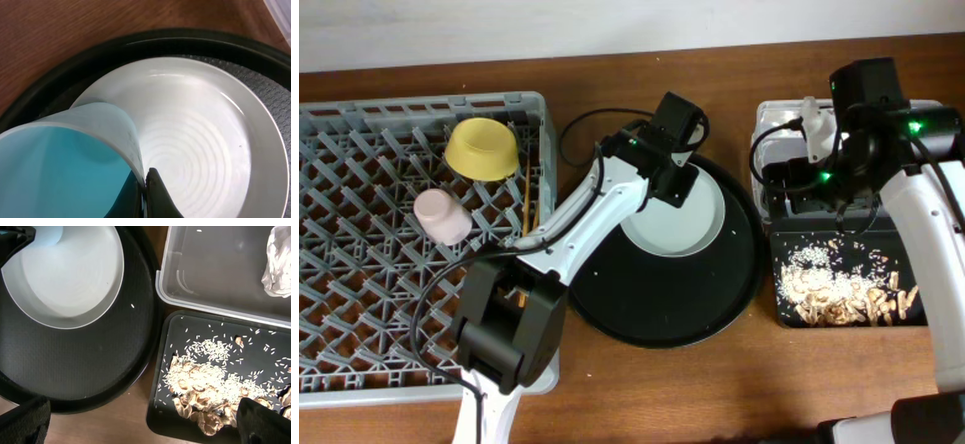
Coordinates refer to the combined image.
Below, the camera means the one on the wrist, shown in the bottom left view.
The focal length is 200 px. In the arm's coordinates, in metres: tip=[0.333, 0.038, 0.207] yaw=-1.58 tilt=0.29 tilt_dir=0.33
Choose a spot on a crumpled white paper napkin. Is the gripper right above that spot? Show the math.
Crumpled white paper napkin: pixel (284, 265)
Going straight down, the gripper lands at: (156, 337)
Gap right in the image ≈ 0.147 m
Gap up in the image ≈ 0.092 m
Image right, in the arm's axes = (cos(yaw), sin(yaw)) = (cos(-1.58), sin(-1.58)) = (-0.009, -1.000)
Image up, in the arm's axes = (-sin(yaw), cos(yaw)) = (1.000, -0.009)
Move = gap right × image right + gap up × image up = 0.147 × (-0.009, -1.000) + 0.092 × (1.000, -0.009) = (0.091, -0.148) m
New position = tip + move = (0.333, 0.038) + (0.091, -0.148) = (0.424, -0.110) m
Length of the move = √(0.091² + (-0.148)²) = 0.174 m
Lined up (within 0.02 m)? 0.174 ≥ 0.02, so no
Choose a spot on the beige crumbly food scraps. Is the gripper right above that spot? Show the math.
Beige crumbly food scraps: pixel (211, 384)
Going straight down, the gripper lands at: (156, 337)
Gap right in the image ≈ 0.085 m
Gap up in the image ≈ -0.074 m
Image right, in the arm's axes = (cos(yaw), sin(yaw)) = (cos(-1.58), sin(-1.58)) = (-0.009, -1.000)
Image up, in the arm's axes = (-sin(yaw), cos(yaw)) = (1.000, -0.009)
Move = gap right × image right + gap up × image up = 0.085 × (-0.009, -1.000) + (-0.074) × (1.000, -0.009) = (-0.075, -0.084) m
New position = tip + move = (0.333, 0.038) + (-0.075, -0.084) = (0.258, -0.046) m
Length of the move = √((-0.075)² + (-0.084)²) = 0.113 m
Lined up (within 0.02 m)? 0.113 ≥ 0.02, so no
